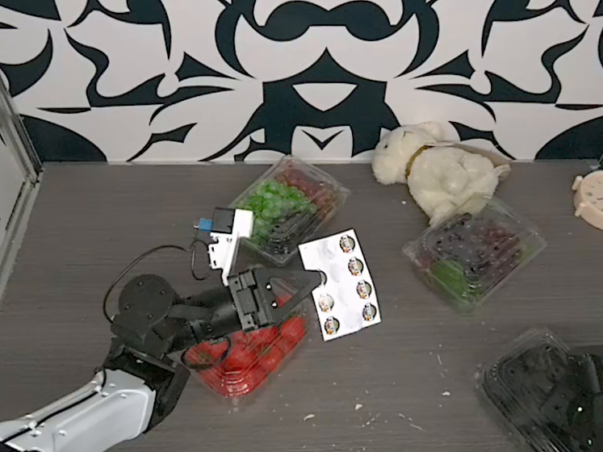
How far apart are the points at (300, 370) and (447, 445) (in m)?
0.240
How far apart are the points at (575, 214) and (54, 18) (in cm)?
98.6
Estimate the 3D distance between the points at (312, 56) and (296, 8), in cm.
10.5
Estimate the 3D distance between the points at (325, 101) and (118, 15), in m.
0.396
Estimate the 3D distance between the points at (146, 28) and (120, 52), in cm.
7.2
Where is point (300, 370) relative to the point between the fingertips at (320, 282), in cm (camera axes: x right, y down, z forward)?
-2.2, 16.0, 23.9
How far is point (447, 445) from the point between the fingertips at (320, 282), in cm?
35.6
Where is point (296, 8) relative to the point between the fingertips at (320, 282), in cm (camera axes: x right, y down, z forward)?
-2.8, -42.5, 29.9
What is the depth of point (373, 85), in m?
1.134
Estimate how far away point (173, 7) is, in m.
1.016
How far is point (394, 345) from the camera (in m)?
0.979
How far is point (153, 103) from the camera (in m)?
1.157
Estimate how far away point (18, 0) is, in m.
1.002
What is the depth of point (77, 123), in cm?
119.2
